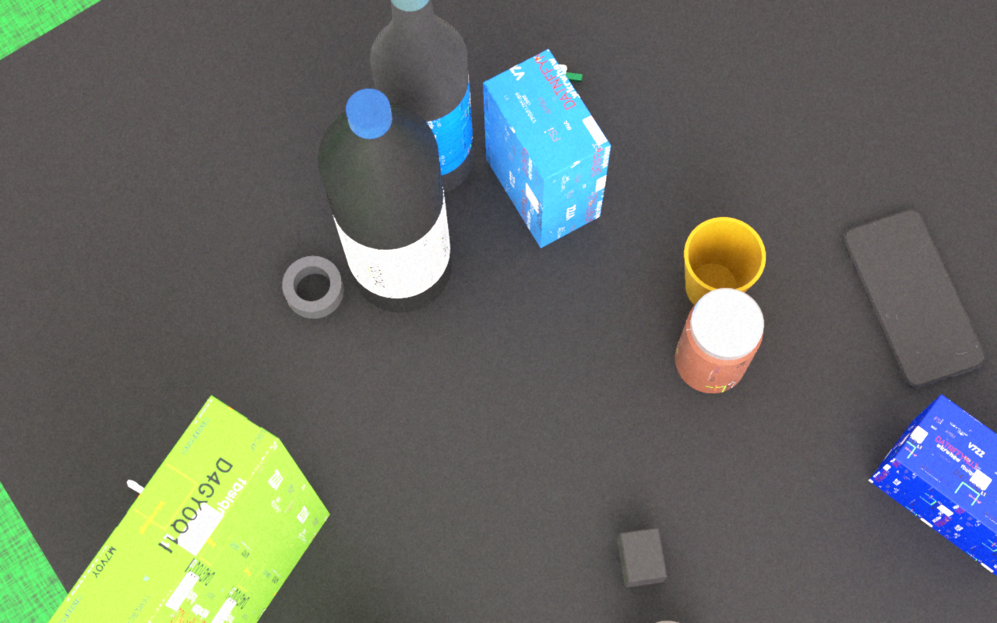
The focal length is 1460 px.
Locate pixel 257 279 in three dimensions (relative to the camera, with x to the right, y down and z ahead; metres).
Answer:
(-0.211, -0.028, 1.281)

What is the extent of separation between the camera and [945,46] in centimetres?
134.4

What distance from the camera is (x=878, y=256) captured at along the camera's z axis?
4.174 ft

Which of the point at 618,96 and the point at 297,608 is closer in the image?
the point at 297,608

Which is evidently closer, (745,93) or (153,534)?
(153,534)

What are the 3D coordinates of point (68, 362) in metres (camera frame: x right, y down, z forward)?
(-0.370, 0.044, 1.259)

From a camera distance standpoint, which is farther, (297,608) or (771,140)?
(771,140)

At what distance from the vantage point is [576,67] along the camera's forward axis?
134.1 cm

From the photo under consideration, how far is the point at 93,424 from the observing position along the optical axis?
1242 millimetres

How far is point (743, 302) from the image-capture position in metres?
1.152

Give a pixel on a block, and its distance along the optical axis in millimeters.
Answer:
(642,557), 1166 millimeters

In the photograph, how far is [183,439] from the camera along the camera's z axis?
95.1 cm

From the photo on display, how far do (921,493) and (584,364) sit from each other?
29.5cm

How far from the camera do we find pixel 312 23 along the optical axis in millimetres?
1358

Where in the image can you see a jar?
(719, 340)

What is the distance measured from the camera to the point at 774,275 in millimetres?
1277

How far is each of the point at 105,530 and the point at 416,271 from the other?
0.338 metres

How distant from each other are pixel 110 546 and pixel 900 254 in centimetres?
71.6

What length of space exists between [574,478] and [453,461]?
0.102 metres
